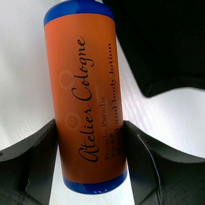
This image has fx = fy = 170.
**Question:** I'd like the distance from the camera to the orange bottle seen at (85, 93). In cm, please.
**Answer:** 10.9 cm

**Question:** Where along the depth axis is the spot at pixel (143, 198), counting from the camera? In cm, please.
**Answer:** 9.4 cm

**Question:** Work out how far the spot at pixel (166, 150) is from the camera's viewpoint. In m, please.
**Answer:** 0.083 m

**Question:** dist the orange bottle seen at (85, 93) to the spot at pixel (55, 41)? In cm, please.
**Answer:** 4.1 cm

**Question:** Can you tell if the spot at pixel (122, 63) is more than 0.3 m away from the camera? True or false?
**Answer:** false

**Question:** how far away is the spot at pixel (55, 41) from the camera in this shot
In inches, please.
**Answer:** 4.3 in

